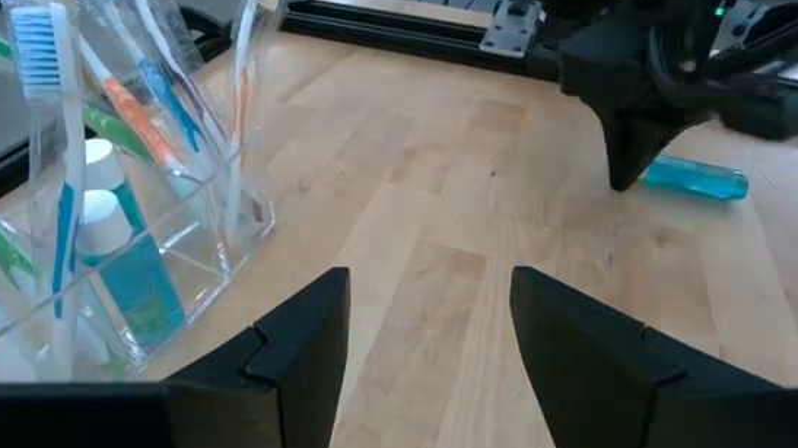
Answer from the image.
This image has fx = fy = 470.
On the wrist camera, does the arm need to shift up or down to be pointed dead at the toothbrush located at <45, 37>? up
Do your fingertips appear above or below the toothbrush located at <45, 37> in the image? below
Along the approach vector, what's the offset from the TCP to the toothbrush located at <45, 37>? around 6 cm
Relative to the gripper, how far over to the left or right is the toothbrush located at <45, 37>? left by 12 cm
